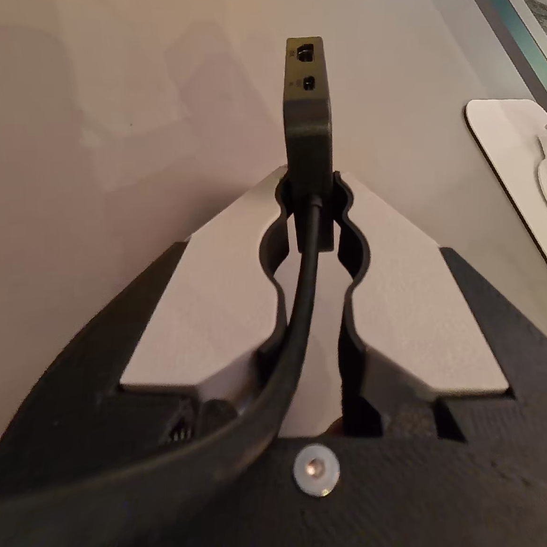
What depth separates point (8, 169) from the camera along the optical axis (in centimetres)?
14.1

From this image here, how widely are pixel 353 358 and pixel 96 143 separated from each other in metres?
0.14

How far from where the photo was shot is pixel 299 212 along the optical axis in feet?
0.39

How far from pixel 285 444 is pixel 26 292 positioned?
112 millimetres

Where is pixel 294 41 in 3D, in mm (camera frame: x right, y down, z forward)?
(8, -81, 120)

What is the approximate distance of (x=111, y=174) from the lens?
0.15 m

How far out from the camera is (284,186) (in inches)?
4.68

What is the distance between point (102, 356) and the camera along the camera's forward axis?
2.96 inches

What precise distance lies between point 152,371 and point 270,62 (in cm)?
20.1

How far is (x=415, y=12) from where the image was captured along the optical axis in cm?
31.5

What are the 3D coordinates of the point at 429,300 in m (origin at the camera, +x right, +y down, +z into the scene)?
(0.033, 0.005, 0.079)

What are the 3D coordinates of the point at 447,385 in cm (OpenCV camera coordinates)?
(3.0, 1.8, 6.5)

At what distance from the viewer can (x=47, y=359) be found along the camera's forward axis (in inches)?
5.22

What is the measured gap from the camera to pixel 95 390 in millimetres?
70

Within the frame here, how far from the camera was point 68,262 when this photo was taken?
0.14 meters
